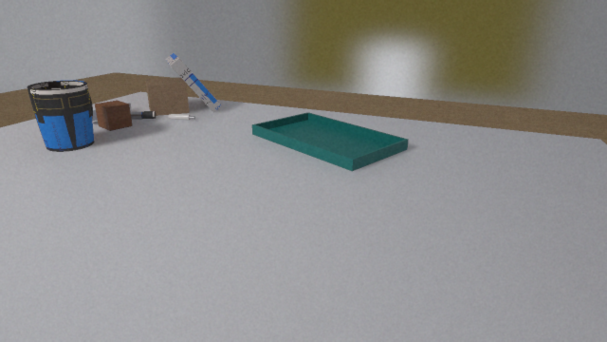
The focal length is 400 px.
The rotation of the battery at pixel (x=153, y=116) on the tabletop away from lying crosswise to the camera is 8 degrees.
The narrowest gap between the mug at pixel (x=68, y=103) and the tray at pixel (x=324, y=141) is 246 mm.
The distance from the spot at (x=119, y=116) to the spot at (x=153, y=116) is 75 mm.
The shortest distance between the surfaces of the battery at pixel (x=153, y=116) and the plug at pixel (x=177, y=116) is 26 mm.
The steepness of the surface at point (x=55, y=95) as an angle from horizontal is 89 degrees.
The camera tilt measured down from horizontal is 22 degrees.
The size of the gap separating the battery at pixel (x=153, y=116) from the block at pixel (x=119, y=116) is 16 mm.
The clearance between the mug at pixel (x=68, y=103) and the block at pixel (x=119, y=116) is 18 mm.
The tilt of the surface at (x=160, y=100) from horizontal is 90 degrees.
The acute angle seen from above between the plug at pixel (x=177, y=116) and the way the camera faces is 84 degrees.
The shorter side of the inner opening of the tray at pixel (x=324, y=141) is 126 mm.
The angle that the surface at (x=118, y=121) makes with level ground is 90 degrees.
